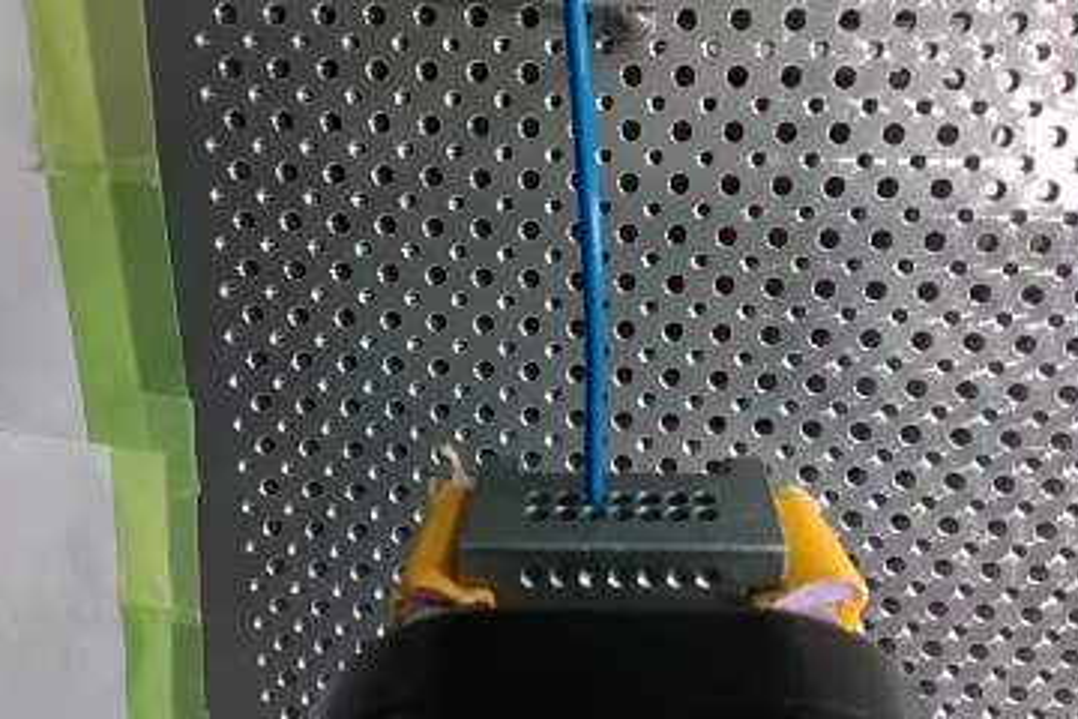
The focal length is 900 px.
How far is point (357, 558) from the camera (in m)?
0.417
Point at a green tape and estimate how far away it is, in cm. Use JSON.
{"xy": [121, 235], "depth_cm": 38.3}
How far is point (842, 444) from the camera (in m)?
0.381
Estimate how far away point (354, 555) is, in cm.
41.7
